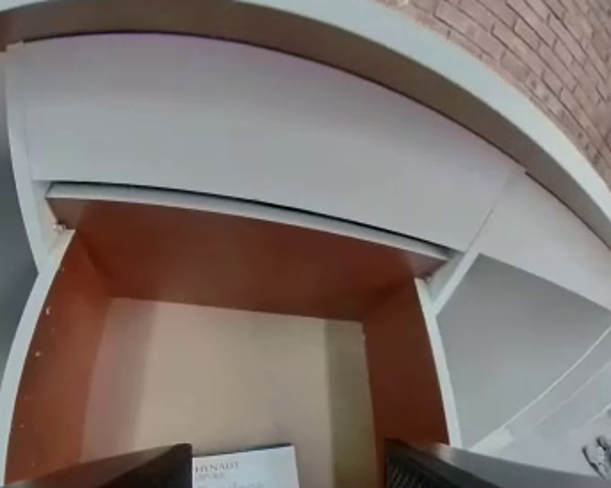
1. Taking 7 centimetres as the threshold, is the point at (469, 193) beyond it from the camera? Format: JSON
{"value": true}
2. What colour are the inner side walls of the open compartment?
The inner side walls are reddish-brown.
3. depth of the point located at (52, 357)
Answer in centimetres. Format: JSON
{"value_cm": 12.6}
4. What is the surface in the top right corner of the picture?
It is a brick wall or a brick-patterned surface.
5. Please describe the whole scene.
The view is of an open cabinet or shelf compartment with reddish-brown inner sides and a pale back panel. A white printed item is at the bottom, between two dark gripper parts. White panels surround the compartment, and a brick pattern shows in the upper right.
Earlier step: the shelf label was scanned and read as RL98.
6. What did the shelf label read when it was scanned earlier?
The shelf label read RL98.
